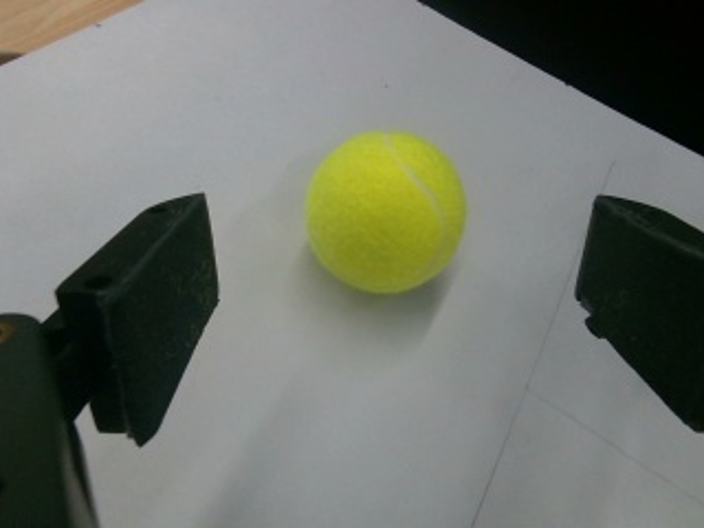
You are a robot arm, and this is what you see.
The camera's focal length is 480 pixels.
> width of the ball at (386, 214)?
It's about 6.2 centimeters across.
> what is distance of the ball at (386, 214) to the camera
That's 17.0 centimeters.
